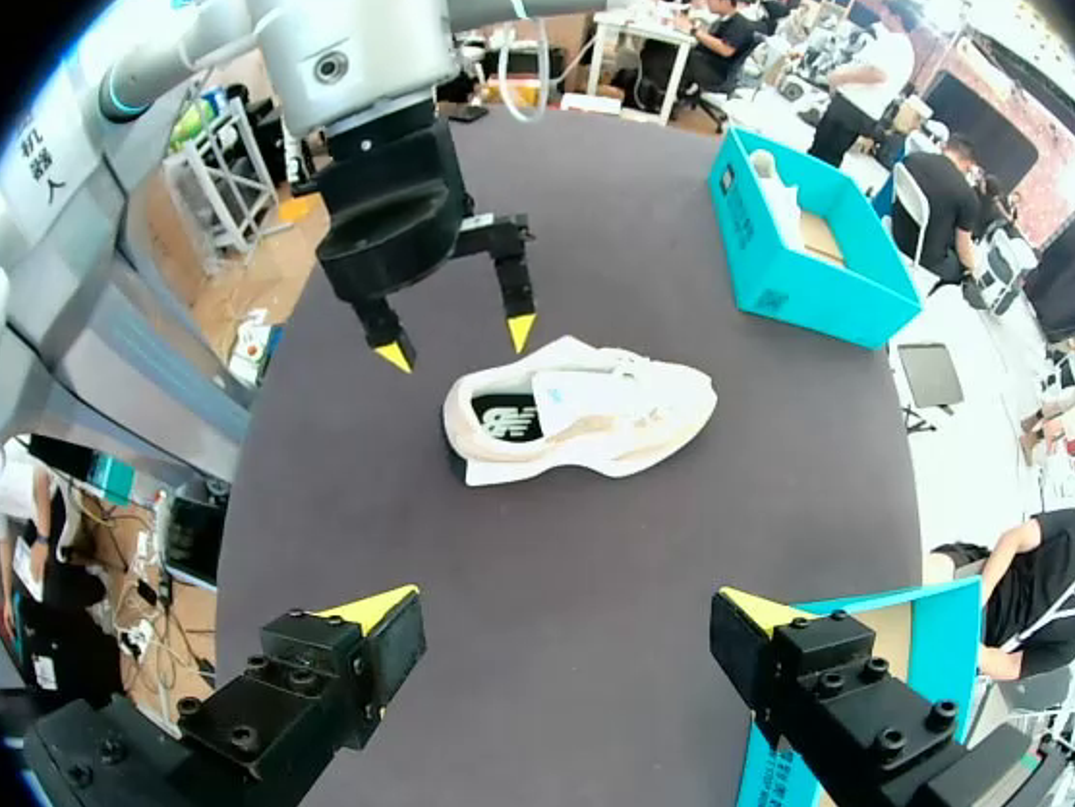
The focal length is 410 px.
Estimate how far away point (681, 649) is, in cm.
38.1
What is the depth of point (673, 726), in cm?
35.2
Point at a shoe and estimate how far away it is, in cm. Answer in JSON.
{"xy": [590, 413], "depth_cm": 37.1}
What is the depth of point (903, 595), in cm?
28.7
